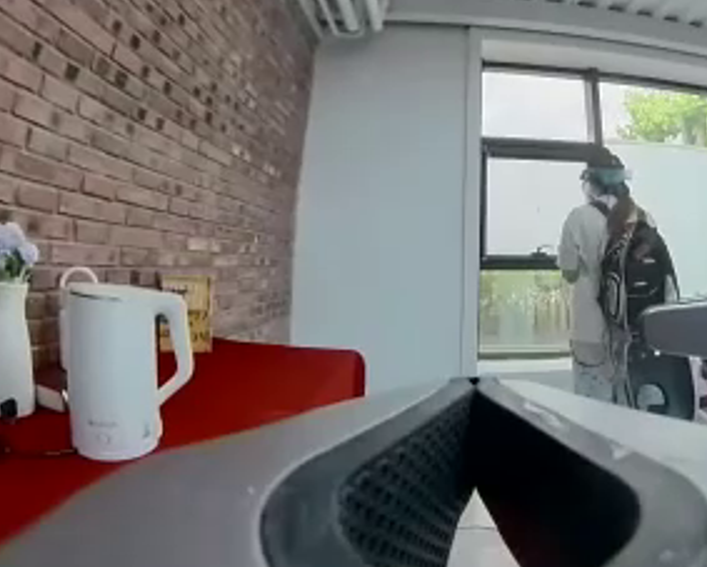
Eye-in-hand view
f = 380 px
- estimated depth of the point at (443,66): 7.1ft
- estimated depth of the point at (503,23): 6.5ft
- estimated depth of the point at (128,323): 1.9ft
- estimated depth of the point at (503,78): 7.7ft
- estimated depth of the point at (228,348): 4.5ft
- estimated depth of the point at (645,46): 5.9ft
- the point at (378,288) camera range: 7.7ft
